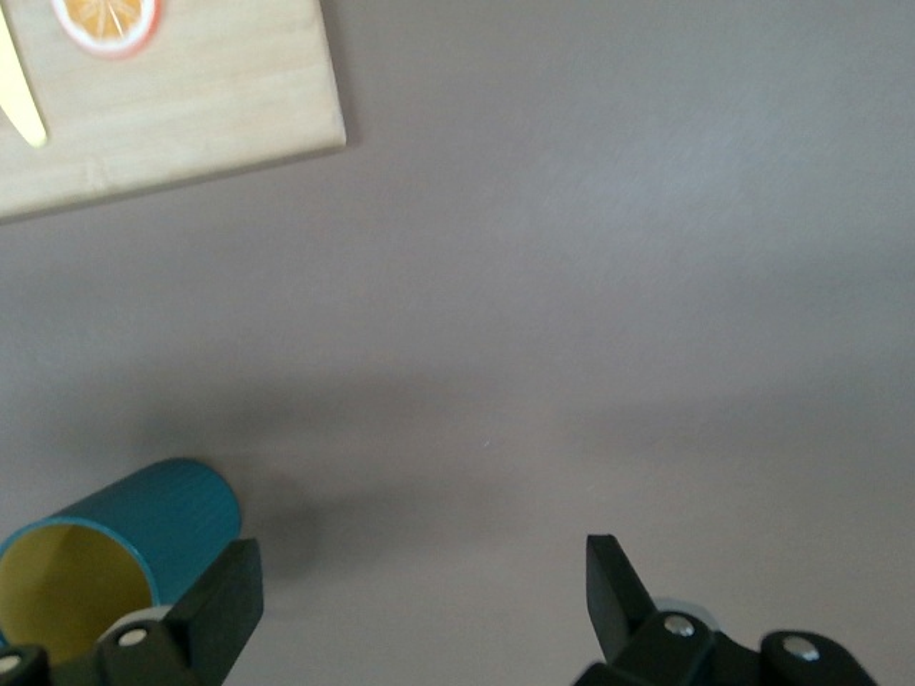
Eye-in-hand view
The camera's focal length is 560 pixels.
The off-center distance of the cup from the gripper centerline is 13.0 cm to the left.
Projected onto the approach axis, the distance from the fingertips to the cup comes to 8.0 cm.
